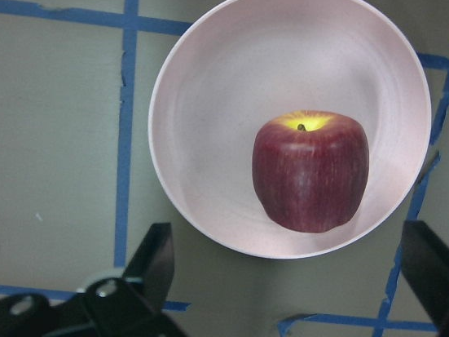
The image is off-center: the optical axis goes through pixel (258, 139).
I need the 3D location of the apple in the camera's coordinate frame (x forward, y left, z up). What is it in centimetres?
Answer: (21.9, -3.0, -1.0)
